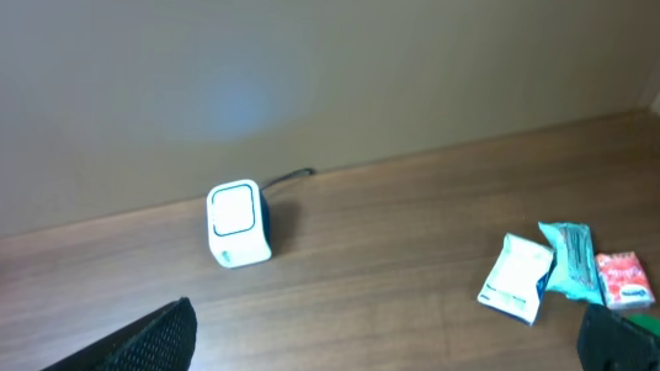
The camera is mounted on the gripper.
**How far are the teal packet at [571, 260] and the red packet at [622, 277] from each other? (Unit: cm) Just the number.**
6.6

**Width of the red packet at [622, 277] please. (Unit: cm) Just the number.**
5.8

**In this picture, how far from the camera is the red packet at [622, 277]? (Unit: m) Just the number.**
0.538

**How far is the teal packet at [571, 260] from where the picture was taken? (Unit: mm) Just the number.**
556

